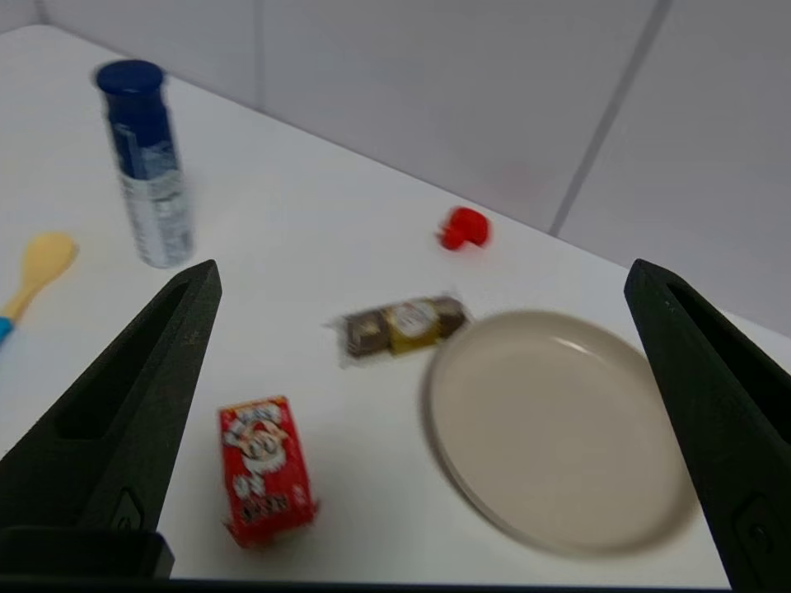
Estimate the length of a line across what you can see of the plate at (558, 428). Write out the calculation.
Physical size ≈ 19.9 cm
Edge pixels: (507, 312), (593, 556)
Apparent size = sqrt((593 - 507)^2 + (556 - 312)^2) = 259 px
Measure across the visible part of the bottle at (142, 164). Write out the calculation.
Physical size ≈ 4.6 cm
Edge pixels: (118, 171), (178, 156)
Apparent size = sqrt((178 - 118)^2 + (171 - 156)^2) = 62 px
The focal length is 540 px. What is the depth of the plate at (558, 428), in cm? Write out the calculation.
Distance from the camera = focal length * physical size / apparent size = 540 * 19.9 / 259 = 41.5 cm
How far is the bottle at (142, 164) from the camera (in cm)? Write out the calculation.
Distance from the camera = focal length * physical size / apparent size = 540 * 4.6 / 62 = 40.1 cm
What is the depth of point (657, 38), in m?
0.441
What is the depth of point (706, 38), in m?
0.425
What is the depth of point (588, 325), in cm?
47.8
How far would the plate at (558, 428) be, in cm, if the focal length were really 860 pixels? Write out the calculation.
Distance from the camera = focal length * physical size / apparent size = 860 * 19.9 / 259 = 66.1 cm
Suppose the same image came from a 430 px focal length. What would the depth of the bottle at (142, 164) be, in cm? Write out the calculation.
Distance from the camera = focal length * physical size / apparent size = 430 * 4.6 / 62 = 31.9 cm
